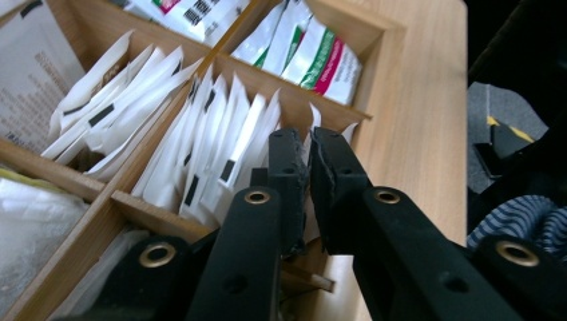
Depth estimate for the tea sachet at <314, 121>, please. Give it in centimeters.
13

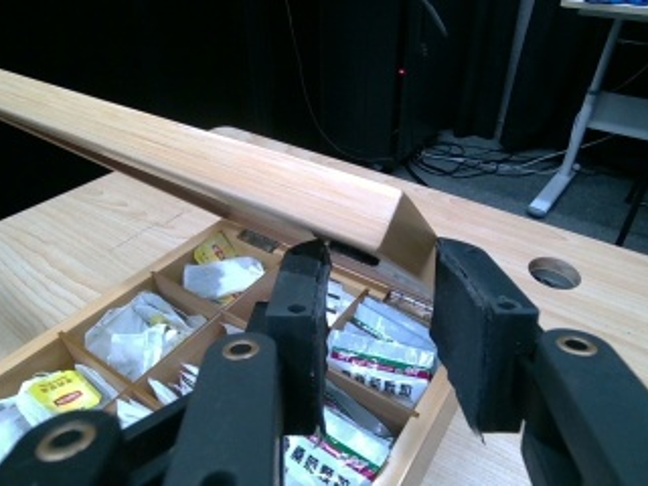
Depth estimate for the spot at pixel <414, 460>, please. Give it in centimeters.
21

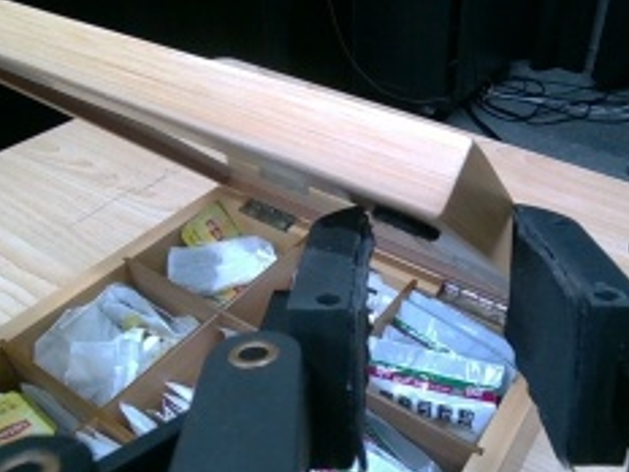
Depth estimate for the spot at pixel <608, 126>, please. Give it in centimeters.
189

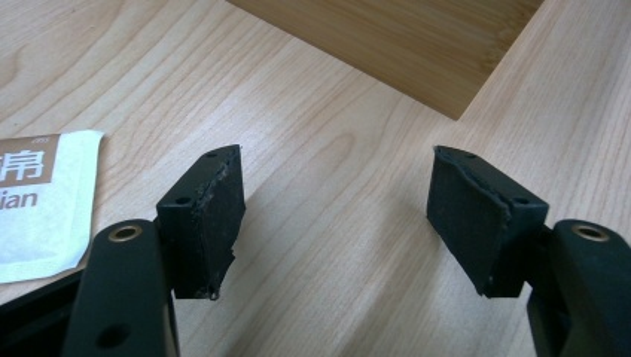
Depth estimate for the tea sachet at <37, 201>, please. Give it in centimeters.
10

